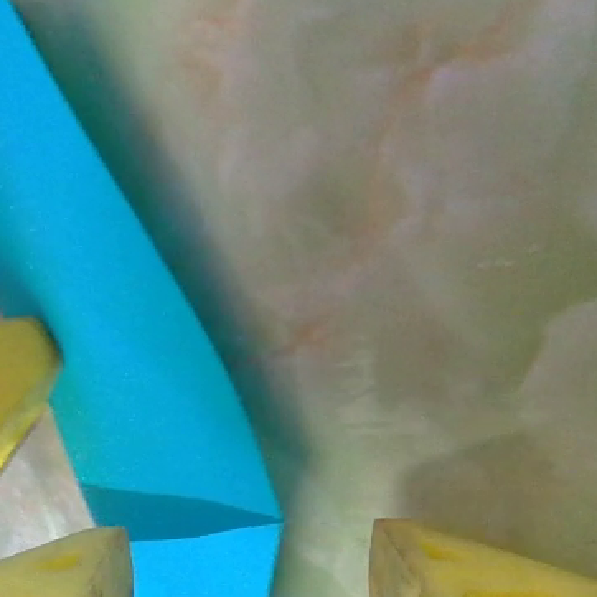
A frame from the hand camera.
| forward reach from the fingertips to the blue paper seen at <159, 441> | 3.9 centimeters. |
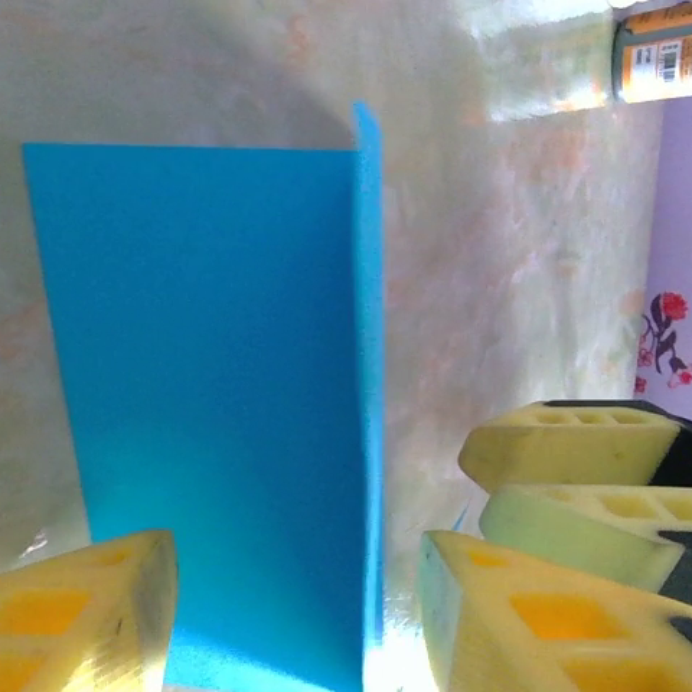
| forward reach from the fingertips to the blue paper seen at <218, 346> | 1.2 centimeters. |
